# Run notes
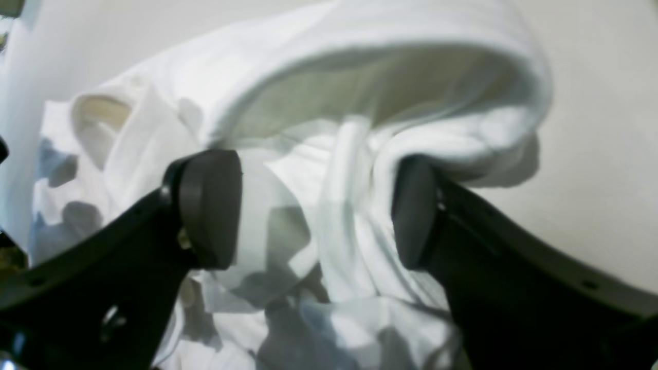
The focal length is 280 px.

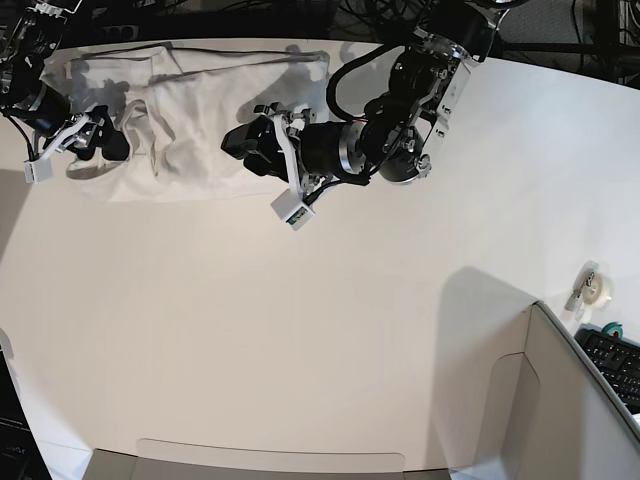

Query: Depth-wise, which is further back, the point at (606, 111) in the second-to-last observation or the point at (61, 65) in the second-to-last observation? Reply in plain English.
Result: The point at (61, 65) in the second-to-last observation is deeper.
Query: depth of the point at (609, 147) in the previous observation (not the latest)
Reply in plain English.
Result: Somewhere near 7.5cm.
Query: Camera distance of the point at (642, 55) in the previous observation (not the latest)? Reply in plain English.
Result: It's roughly 7.2cm from the lens.
